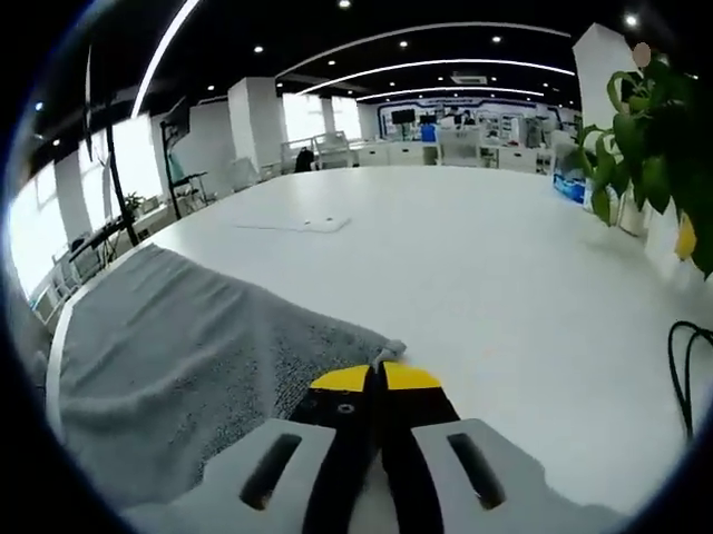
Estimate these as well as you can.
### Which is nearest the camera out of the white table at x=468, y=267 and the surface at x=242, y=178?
the white table at x=468, y=267

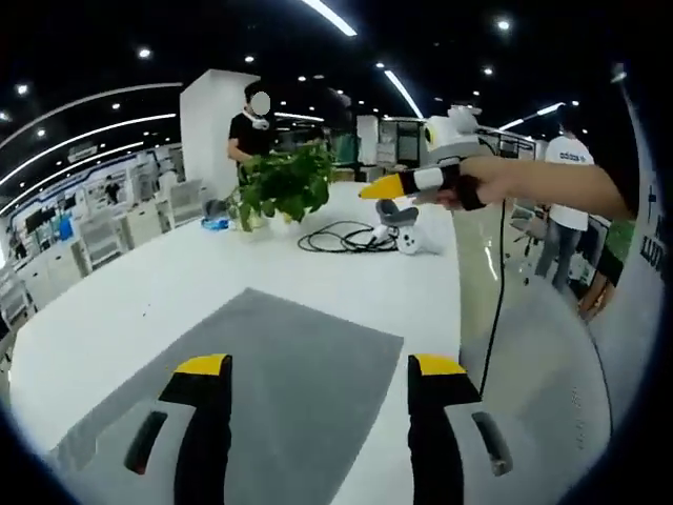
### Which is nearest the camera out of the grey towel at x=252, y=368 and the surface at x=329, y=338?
the grey towel at x=252, y=368

